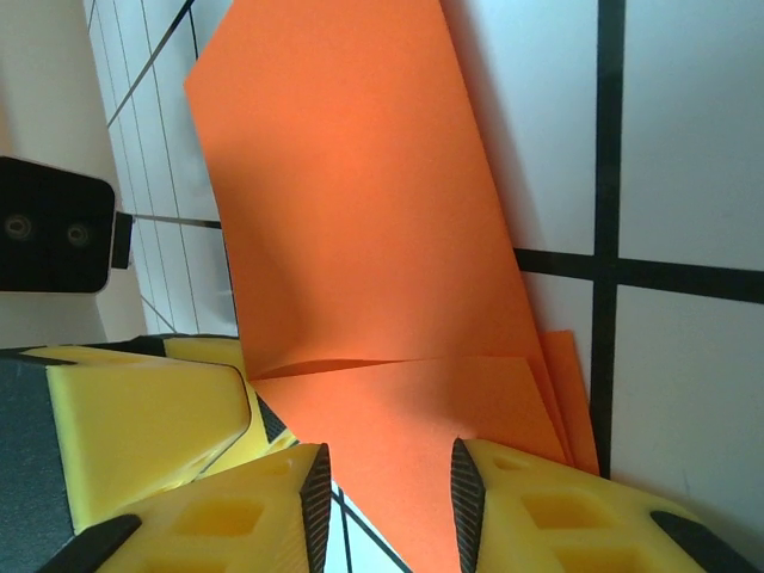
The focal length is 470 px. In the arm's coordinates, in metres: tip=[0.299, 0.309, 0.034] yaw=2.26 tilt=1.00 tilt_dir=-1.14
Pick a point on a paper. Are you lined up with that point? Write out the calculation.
Paper: at (358, 215)
Spot straight below the gripper: (449, 441)
Error right in the picture: about -0.026 m
Error up in the picture: about 0.047 m
Picture right, in the arm's axes = (cos(yaw), sin(yaw)) = (cos(2.26), sin(2.26)) = (-0.636, 0.772)
Picture up, in the arm's axes = (-sin(yaw), cos(yaw)) = (-0.772, -0.636)
Move = error right * picture right + error up * picture up = -0.026 * (-0.636, 0.772) + 0.047 * (-0.772, -0.636) = (-0.020, -0.050) m
Target = tip + move = (0.299, 0.309) + (-0.020, -0.050) = (0.279, 0.259) m
Distance to move = sqrt((-0.020)^2 + (-0.050)^2) = 0.054 m
Lined up (within 0.02 m)? 0.054 >= 0.02, so no
